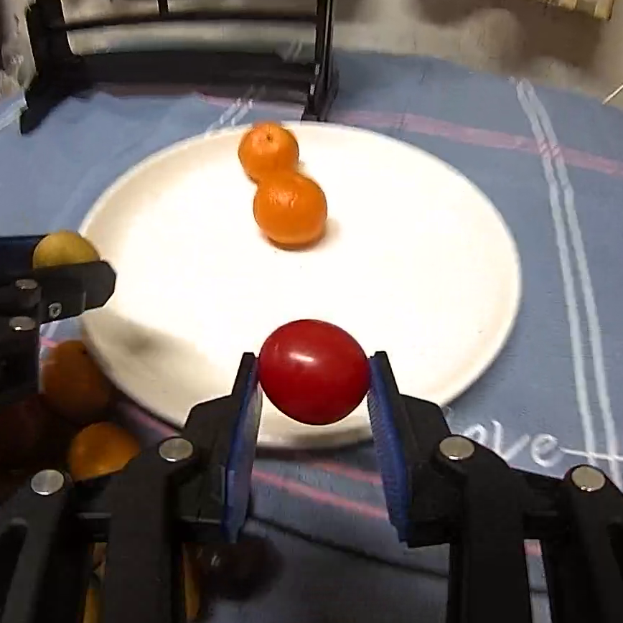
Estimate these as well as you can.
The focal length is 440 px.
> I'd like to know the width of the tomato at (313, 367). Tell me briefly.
1.2 in, roughly.
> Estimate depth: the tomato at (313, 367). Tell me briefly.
Looks like 4.3 in.
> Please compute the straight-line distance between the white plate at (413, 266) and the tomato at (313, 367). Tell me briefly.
Best guess: 6.5 in.
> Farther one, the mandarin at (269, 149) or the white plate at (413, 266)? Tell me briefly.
The mandarin is further away.
